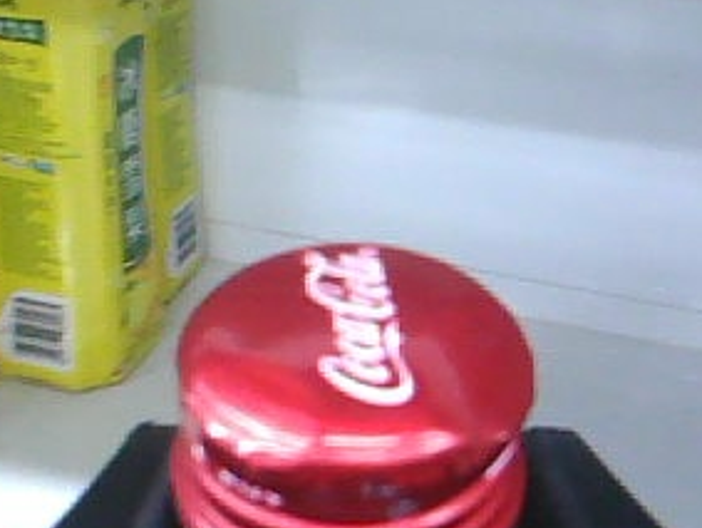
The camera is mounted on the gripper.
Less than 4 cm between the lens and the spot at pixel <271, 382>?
no
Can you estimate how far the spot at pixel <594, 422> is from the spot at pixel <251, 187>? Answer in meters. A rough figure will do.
about 0.19 m
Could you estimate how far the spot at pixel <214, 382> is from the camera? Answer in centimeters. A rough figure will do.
about 9 cm
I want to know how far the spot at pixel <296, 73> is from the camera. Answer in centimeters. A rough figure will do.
about 52 cm
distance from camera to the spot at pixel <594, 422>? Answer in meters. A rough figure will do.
about 0.47 m
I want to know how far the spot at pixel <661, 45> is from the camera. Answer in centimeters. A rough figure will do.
about 47 cm
